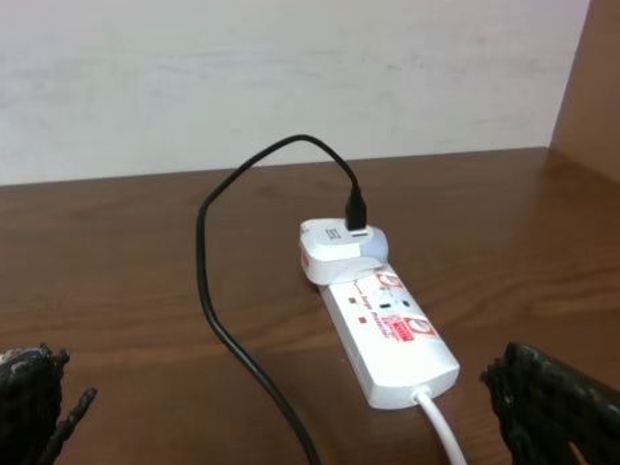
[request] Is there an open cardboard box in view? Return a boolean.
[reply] False
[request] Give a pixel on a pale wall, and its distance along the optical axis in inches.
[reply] (113, 83), 20.4 inches
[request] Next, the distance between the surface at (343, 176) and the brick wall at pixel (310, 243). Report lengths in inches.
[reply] Brick wall not visible.
